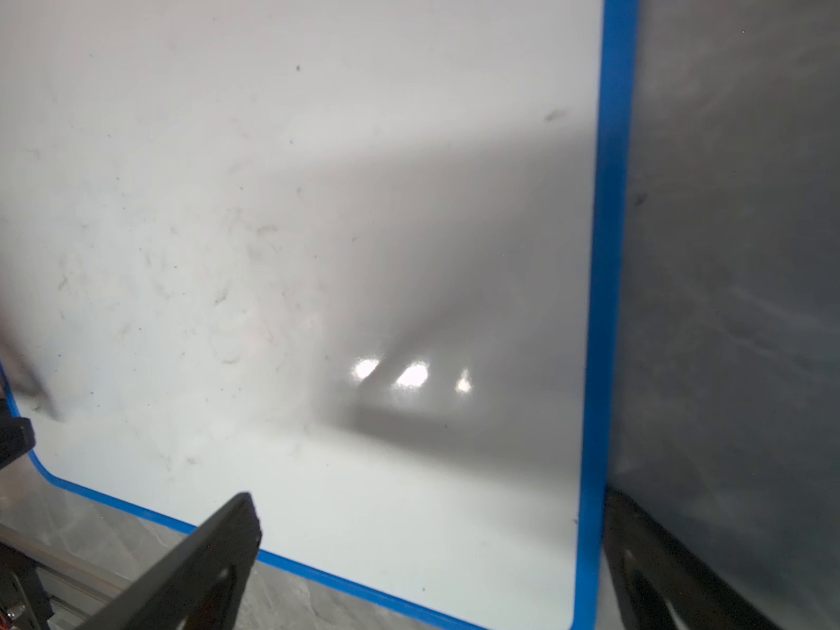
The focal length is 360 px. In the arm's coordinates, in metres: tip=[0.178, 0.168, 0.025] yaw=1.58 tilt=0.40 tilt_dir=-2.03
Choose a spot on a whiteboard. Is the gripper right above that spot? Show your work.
Whiteboard: pixel (268, 204)
Where the gripper would land: (454, 466)
Error right in the image ≈ -0.060 m
Error up in the image ≈ 0.075 m
Image right, in the arm's axes = (cos(yaw), sin(yaw)) = (cos(1.58), sin(1.58)) = (-0.009, 1.000)
Image up, in the arm's axes = (-sin(yaw), cos(yaw)) = (-1.000, -0.009)
Move = error right * image right + error up * image up = -0.060 * (-0.009, 1.000) + 0.075 * (-1.000, -0.009) = (-0.074, -0.061) m
New position = tip + move = (0.178, 0.168) + (-0.074, -0.061) = (0.104, 0.107) m
Length of the move = sqrt((-0.074)^2 + (-0.061)^2) = 0.096 m
Lined up (within 0.02 m)? 0.096 >= 0.02, so no
